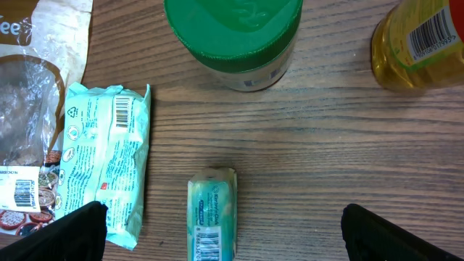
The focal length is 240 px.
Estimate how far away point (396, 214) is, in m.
0.168
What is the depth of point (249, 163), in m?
0.187
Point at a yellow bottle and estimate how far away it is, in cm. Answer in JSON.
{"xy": [416, 43], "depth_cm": 12.3}
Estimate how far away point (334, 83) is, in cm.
17.7
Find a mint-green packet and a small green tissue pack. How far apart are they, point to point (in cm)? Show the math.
Mint-green packet: pixel (105, 156), depth ≈ 18.7 cm
Small green tissue pack: pixel (212, 213), depth ≈ 13.9 cm
Gap across the image ≈ 9.3 cm
Depth gap = 18.7 - 13.9 = 4.8 cm
Distance = √(gap across the image² + depth gap²) = √(9.3² + 4.8²) = 10.5 cm
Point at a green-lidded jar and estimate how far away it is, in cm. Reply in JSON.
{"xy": [233, 36], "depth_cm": 10.7}
